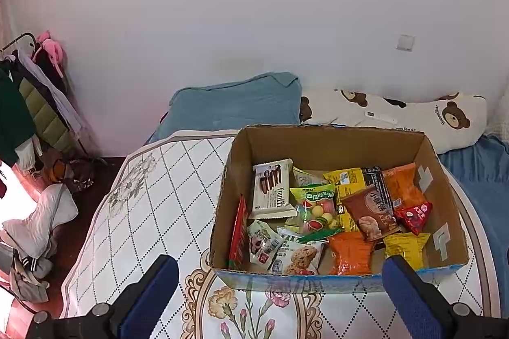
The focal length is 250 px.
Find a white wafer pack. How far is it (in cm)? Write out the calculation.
Location: (271, 187)
Opposite edges: (253, 190), (289, 187)
Apparent size = sqrt((289 - 253)**2 + (190 - 187)**2) = 36 px
Actual size ~ 6.6 cm
Distance = focal length * actual size / apparent size = 250 * 6.6 / 36 = 45.8 cm
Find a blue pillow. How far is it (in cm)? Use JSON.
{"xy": [236, 102], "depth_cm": 121.8}
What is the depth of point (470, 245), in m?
0.395
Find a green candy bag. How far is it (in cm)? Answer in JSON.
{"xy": [313, 207], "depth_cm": 40.9}
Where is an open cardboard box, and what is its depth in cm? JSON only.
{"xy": [330, 141], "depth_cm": 44.5}
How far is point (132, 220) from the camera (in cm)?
44.5
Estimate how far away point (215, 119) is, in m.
1.189
